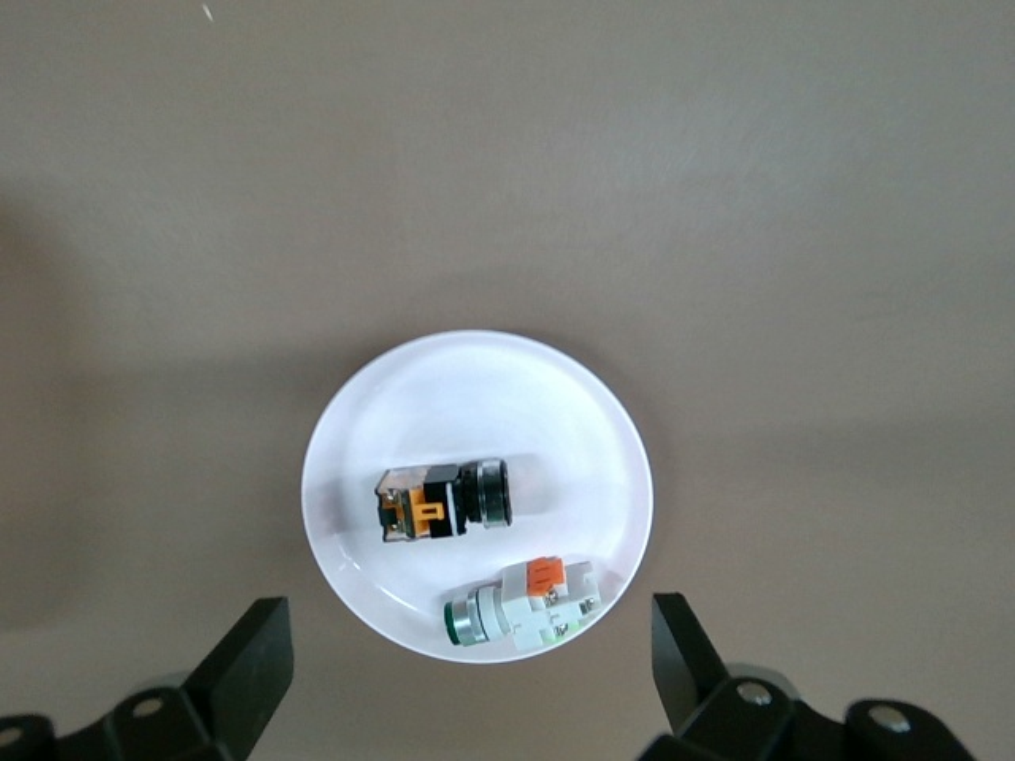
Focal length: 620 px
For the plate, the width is 18.3 centimetres.
